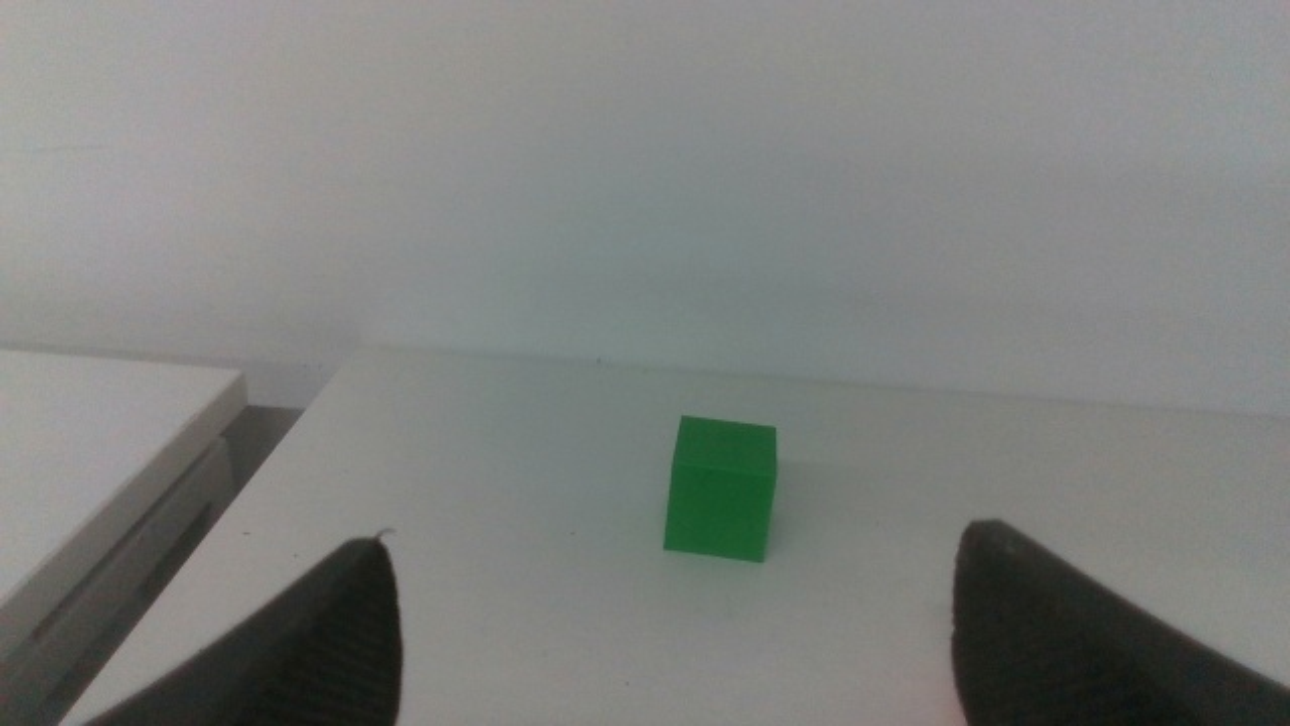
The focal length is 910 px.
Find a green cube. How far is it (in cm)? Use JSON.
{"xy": [722, 460], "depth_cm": 44.0}
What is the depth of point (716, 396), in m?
0.63
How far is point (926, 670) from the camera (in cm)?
39.5
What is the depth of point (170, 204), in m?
0.61
